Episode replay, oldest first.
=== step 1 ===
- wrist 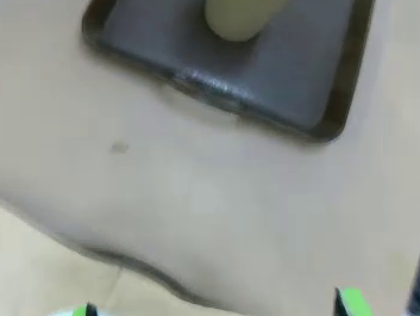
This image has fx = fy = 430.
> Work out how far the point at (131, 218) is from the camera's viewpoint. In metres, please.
Approximately 0.398 m
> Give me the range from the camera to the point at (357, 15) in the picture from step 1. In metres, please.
Approximately 0.478 m
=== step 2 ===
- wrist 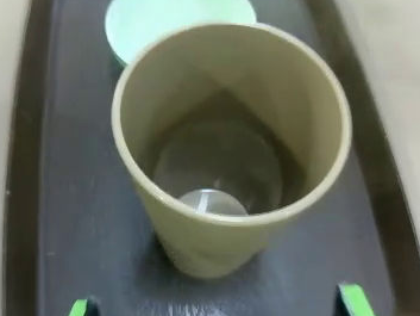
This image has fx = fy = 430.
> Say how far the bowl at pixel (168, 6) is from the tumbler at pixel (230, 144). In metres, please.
Approximately 0.159 m
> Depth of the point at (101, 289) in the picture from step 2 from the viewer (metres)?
Approximately 0.276 m
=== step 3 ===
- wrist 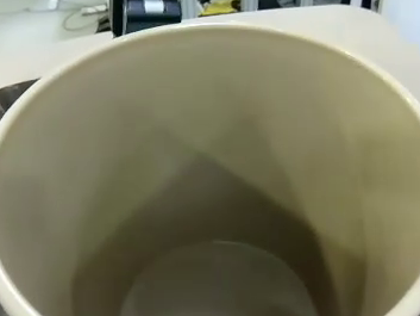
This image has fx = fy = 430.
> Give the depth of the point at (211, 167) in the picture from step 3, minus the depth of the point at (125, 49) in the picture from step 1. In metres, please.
-0.283 m
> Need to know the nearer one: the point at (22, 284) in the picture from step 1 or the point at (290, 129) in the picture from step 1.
The point at (22, 284) in the picture from step 1
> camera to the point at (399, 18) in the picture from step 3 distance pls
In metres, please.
Approximately 1.813 m
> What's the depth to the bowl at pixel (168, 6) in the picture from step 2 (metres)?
Approximately 0.345 m
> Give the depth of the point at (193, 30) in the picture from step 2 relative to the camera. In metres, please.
Approximately 0.169 m
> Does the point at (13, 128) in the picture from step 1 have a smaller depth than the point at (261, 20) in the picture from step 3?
Yes
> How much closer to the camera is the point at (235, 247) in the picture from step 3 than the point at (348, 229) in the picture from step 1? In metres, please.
0.283 m
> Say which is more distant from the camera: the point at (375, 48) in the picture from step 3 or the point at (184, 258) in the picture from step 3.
The point at (375, 48) in the picture from step 3
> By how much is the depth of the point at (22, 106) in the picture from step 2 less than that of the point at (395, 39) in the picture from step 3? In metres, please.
0.133 m
